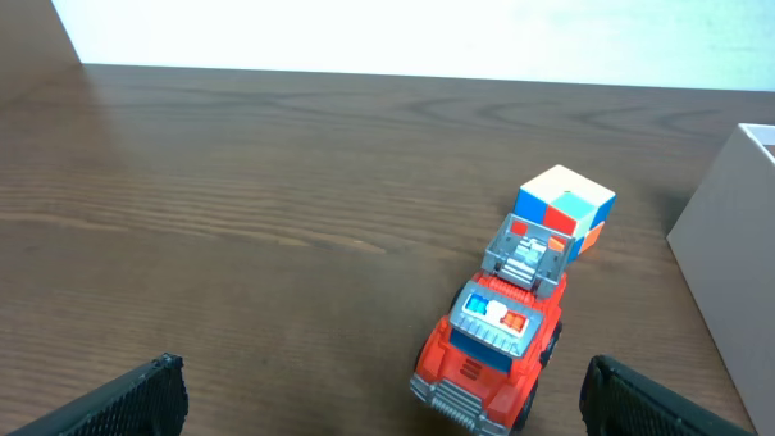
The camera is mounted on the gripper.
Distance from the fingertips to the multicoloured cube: 24.5 cm.
